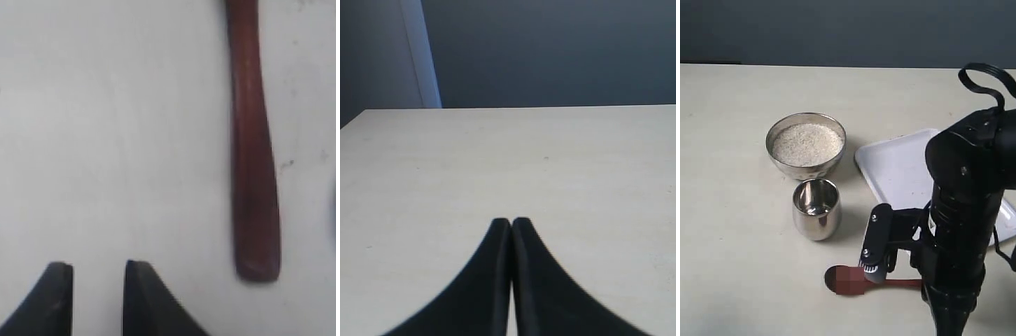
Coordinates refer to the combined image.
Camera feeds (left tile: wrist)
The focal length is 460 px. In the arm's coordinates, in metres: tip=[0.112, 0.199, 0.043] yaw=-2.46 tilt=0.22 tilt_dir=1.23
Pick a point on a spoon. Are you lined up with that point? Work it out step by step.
Spoon: pixel (251, 154)
Where the gripper would land: (124, 201)
Gap right in the image ≈ 0.039 m
Gap up in the image ≈ 0.026 m
Image right, in the arm's axes = (cos(yaw), sin(yaw)) = (cos(-2.46), sin(-2.46)) = (-0.777, -0.630)
Image up, in the arm's axes = (-sin(yaw), cos(yaw)) = (0.630, -0.777)
Move = gap right × image right + gap up × image up = 0.039 × (-0.777, -0.630) + 0.026 × (0.630, -0.777) = (-0.014, -0.045) m
New position = tip + move = (0.112, 0.199) + (-0.014, -0.045) = (0.098, 0.154) m
Length of the move = √((-0.014)² + (-0.045)²) = 0.047 m
Lined up (within 0.02 m)? 0.047 ≥ 0.02, so no
